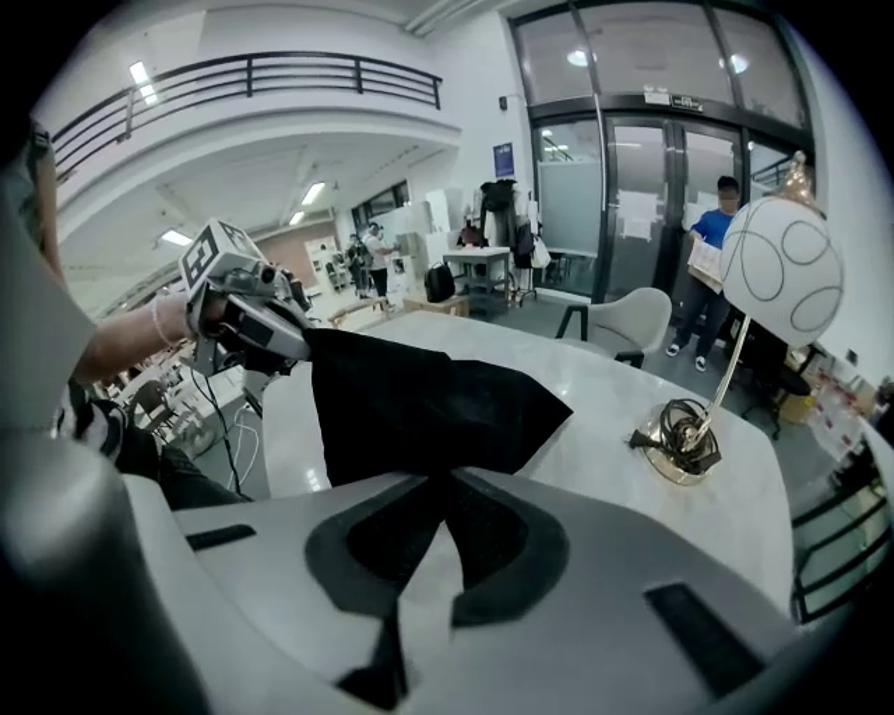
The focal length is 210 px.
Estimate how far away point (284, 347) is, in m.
0.168
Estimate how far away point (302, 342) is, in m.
0.174
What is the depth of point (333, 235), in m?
4.273
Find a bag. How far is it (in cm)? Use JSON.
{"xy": [439, 279], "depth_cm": 217.8}
